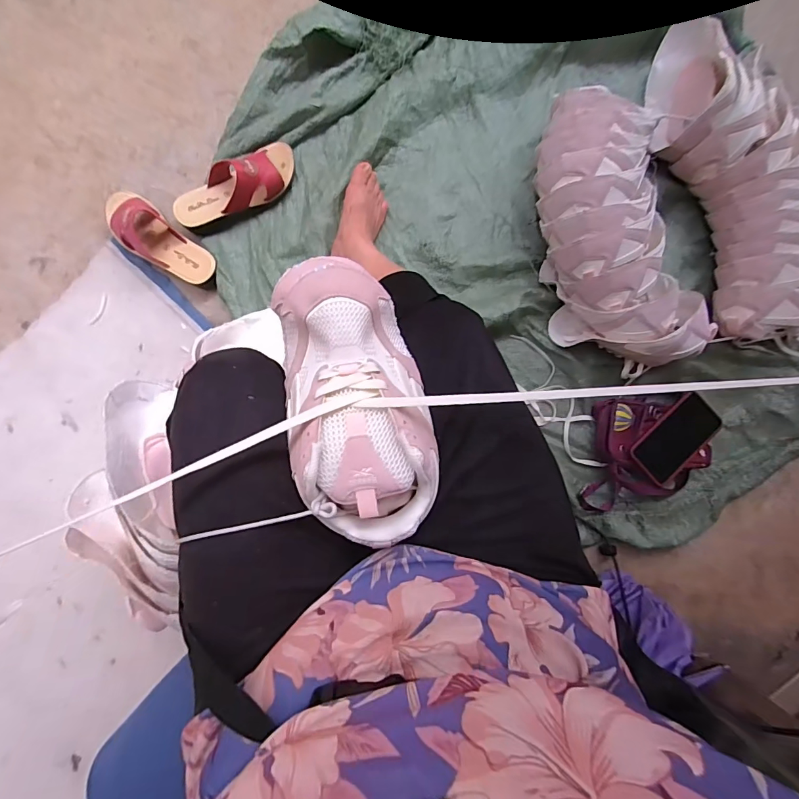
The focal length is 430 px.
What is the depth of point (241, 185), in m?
0.70
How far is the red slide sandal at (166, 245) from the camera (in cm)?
73.4
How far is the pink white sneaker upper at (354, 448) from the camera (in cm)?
37.1
